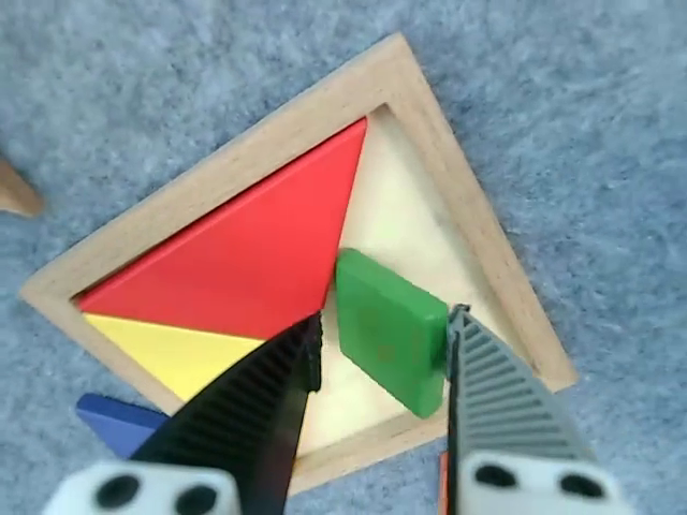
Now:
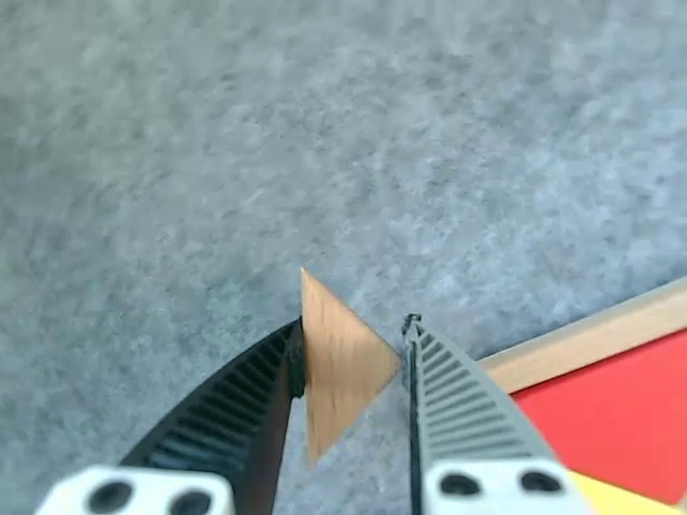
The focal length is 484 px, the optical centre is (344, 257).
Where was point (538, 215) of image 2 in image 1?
[82, 49]
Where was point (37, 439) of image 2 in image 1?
out of view
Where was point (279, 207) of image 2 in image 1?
out of view
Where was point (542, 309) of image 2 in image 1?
[136, 169]
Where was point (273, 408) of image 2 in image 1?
on the gripper
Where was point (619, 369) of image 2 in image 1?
[218, 228]
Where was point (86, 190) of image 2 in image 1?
out of view
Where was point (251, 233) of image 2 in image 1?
out of view
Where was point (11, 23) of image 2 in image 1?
out of view
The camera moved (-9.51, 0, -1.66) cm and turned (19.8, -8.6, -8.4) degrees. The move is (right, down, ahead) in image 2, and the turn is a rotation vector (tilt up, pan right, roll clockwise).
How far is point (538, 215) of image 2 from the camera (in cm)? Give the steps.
Match in image 1: (82, 49)
Lens distortion: small
Corrected for the turn = (82, 49) rotated by (-19.8, 8.6, 8.4) degrees = (204, 209)
Parallax in x = 204 - 538 = -334 px
Pixels from centre = 204 - 344 = -140 px
Depth = (focal length * move right - pixels from centre * move ahead) / parallax = (484 * (-9.51) - (-140) * (-1.66)) / (-334) = (-4602.84 - 232.4) / (-334) = -4835.24 / (-334) = 14.5 cm
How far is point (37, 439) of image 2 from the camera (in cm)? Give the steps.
Match in image 1: out of view, so can't triangulate
Estimated depth: about 19.8 cm
